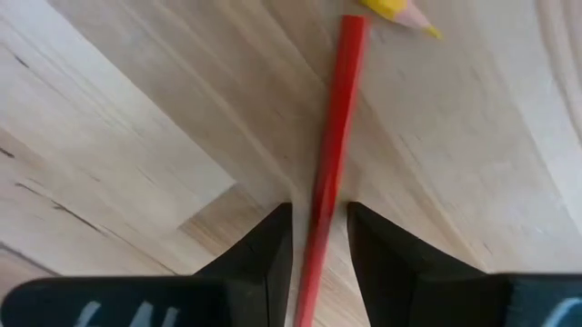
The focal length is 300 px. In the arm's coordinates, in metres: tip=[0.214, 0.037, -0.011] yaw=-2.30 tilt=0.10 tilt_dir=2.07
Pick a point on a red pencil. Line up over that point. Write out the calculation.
Red pencil: at (332, 136)
Spot straight below the gripper: (325, 214)
Error right in the picture ≈ 0.000 m
Error up in the picture ≈ 0.031 m
Picture right, in the arm's axes = (cos(yaw), sin(yaw)) = (cos(-2.30), sin(-2.30)) = (-0.666, -0.746)
Picture up, in the arm's axes = (-sin(yaw), cos(yaw)) = (0.746, -0.666)
Move = error right · picture right + error up · picture up = 0.000 · (-0.666, -0.746) + 0.031 · (0.746, -0.666) = (0.023, -0.021) m
Goal = tip + move = (0.214, 0.037) + (0.023, -0.021) = (0.237, 0.016) m
Distance to move = √(0.023² + (-0.021)²) = 0.031 m
Already lined up (within 0.02 m)? 0.031 ≥ 0.02, so no
